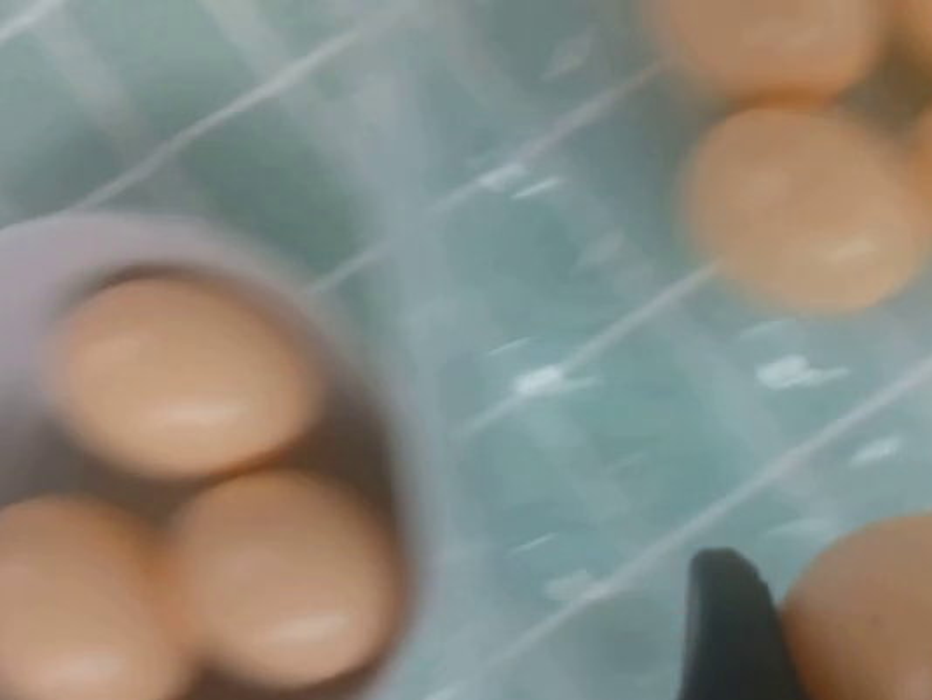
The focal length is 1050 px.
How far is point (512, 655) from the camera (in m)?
0.249
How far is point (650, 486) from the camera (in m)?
0.250
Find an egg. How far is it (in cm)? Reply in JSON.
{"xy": [805, 208], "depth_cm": 21.4}
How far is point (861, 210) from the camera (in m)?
0.214
